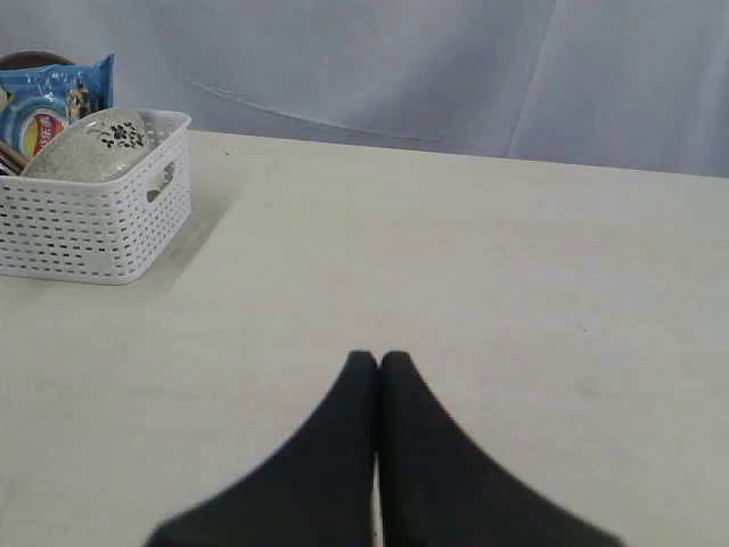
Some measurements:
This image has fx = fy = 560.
Query: Pixel column 268, row 391 and pixel column 433, row 207: which one is nearer to the camera?
Result: pixel column 268, row 391
Query: how far away is pixel column 115, row 187 from the camera in this shot
Result: 384 mm
Query: i need the depth for pixel column 96, row 180
Result: 417 mm
Query: distance camera pixel column 465, row 528
Result: 57 mm
Query: Would you say pixel column 469, row 452 or pixel column 466, row 192 is farther from the camera?
Result: pixel column 466, row 192
Query: What is the true 3D distance from pixel column 115, row 187 to pixel column 96, row 180?
Result: 45 mm
Query: how far is it pixel column 466, row 192 to pixel column 469, row 452
Result: 525 mm
